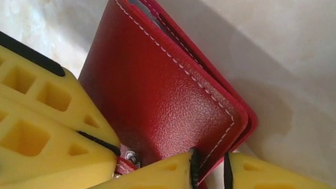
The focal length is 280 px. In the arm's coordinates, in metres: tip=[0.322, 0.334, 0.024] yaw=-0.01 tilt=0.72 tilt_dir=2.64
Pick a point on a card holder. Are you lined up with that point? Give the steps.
Card holder: pixel (160, 94)
Going straight down, the gripper lands at: (211, 165)
Error right in the picture ≈ -0.019 m
Error up in the picture ≈ 0.023 m
Picture right, in the arm's axes = (cos(yaw), sin(yaw)) = (cos(-0.01), sin(-0.01)) = (1.000, -0.010)
Picture up, in the arm's axes = (-sin(yaw), cos(yaw)) = (0.010, 1.000)
Move = error right × picture right + error up × picture up = -0.019 × (1.000, -0.010) + 0.023 × (0.010, 1.000) = (-0.019, 0.023) m
Target = tip + move = (0.322, 0.334) + (-0.019, 0.023) = (0.303, 0.357) m
Length of the move = √((-0.019)² + 0.023²) = 0.030 m
Lined up (within 0.02 m)? 0.030 ≥ 0.02, so no
